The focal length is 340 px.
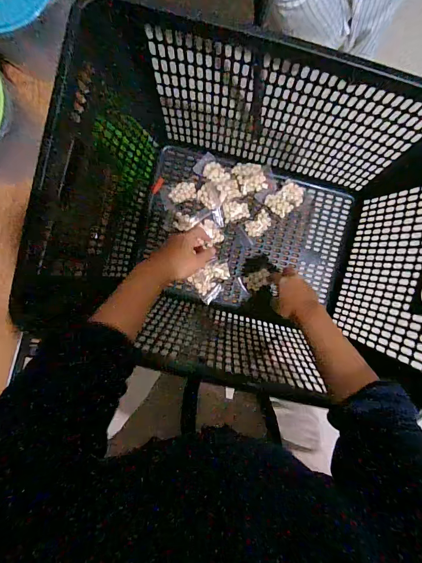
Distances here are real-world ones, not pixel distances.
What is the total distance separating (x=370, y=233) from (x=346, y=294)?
0.432ft

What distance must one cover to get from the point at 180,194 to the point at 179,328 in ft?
0.971

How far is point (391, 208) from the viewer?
0.608m

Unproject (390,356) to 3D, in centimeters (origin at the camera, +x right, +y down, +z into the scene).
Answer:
(28.5, 11.9, 50.6)

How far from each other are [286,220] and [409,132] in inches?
10.99

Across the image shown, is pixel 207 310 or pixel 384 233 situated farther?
pixel 207 310

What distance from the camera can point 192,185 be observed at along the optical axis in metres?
0.717

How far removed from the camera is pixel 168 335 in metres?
0.535

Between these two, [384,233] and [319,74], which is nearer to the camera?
[319,74]

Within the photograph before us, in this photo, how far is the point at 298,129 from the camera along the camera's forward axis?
57.8cm

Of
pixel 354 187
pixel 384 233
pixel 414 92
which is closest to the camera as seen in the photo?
pixel 414 92

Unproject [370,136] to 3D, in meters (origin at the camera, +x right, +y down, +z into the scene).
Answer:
(0.259, -0.231, 0.530)

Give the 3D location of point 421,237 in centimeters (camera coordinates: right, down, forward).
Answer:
(33.8, -6.9, 51.4)

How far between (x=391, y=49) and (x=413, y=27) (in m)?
0.106

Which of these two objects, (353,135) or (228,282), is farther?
(228,282)

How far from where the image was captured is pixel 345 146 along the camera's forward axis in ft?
1.906

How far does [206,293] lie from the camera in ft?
2.373

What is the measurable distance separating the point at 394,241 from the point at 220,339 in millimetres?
353

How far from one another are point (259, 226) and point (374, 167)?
0.244 metres

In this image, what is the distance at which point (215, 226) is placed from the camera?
716 millimetres

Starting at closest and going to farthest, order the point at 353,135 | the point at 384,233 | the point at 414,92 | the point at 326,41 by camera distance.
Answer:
1. the point at 414,92
2. the point at 353,135
3. the point at 384,233
4. the point at 326,41

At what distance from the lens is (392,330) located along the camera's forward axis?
1.711 feet

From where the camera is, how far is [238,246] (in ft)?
2.387
